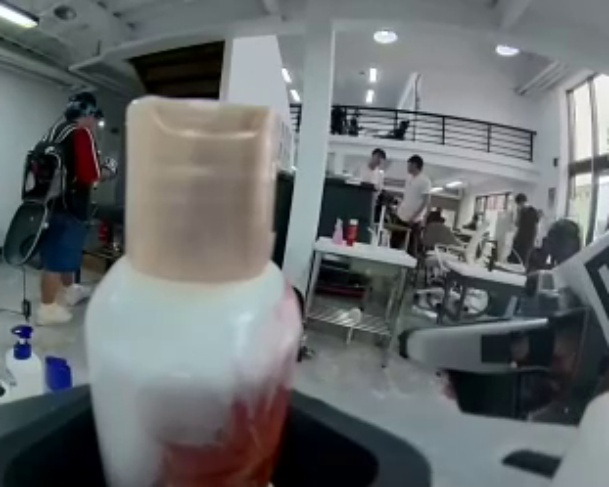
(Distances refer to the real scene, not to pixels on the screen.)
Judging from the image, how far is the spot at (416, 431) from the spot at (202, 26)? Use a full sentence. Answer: Between the spot at (416, 431) and the spot at (202, 26), the distance is 3.58 meters.
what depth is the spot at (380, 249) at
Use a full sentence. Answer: The distance from the camera to the spot at (380, 249) is 2.43 meters.
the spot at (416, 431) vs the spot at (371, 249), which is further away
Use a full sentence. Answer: Measured from the camera, the farther of the spot at (416, 431) and the spot at (371, 249) is the spot at (371, 249).
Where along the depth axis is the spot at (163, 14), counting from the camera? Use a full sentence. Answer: The camera depth at the spot at (163, 14) is 2.39 meters.
